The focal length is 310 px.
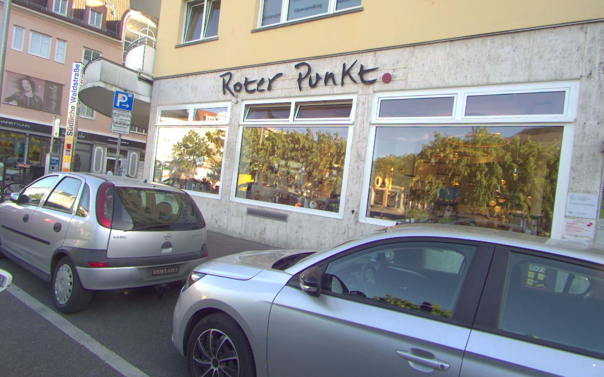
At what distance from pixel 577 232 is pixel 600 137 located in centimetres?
139

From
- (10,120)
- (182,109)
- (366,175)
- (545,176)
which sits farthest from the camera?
(10,120)

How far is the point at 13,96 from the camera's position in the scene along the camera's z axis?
2089 centimetres

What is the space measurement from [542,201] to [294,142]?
37.9 ft

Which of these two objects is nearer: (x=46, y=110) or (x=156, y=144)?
(x=156, y=144)

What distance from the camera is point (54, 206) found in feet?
12.1

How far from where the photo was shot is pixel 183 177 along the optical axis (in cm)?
957

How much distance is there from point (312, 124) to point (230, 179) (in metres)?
2.71

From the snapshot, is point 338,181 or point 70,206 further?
point 338,181

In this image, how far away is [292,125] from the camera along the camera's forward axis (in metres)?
7.41

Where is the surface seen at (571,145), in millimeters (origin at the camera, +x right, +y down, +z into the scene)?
(4119, -759, 4777)

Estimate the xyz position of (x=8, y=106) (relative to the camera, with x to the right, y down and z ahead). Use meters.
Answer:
(-19.70, -5.82, 20.76)

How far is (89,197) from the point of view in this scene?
3.33 meters

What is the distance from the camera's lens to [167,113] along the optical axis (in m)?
10.4

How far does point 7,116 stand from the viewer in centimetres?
2076

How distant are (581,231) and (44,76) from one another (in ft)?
96.5

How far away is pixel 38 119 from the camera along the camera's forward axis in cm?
2176

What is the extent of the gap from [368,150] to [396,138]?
5.88 metres

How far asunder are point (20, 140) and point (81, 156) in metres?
6.99

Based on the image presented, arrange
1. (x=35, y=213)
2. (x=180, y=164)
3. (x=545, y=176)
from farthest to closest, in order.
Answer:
1. (x=180, y=164)
2. (x=545, y=176)
3. (x=35, y=213)

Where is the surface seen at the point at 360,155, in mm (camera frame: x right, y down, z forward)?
(1183, -827, 6444)

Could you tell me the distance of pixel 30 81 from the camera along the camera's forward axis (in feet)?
69.9

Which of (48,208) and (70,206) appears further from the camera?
(48,208)
